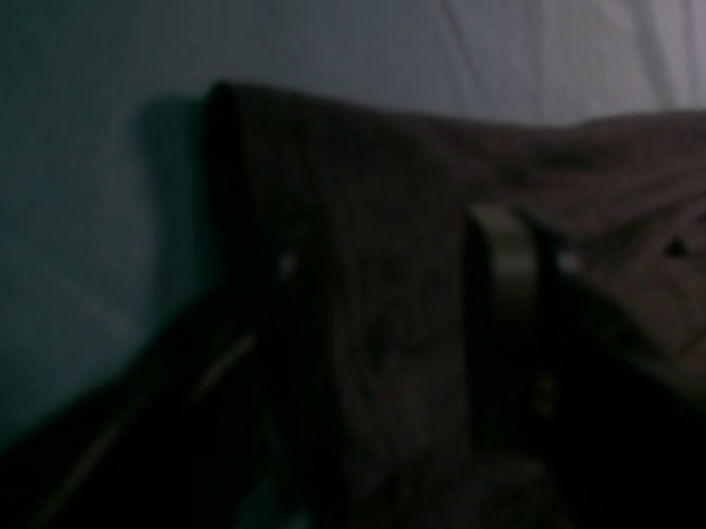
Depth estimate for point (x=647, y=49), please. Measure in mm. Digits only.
321
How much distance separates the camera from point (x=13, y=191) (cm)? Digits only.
11.1
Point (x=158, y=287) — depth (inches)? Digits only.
5.1
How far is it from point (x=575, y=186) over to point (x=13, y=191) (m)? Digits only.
0.210
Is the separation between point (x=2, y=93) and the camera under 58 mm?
nope
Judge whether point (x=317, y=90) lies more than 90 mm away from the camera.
yep
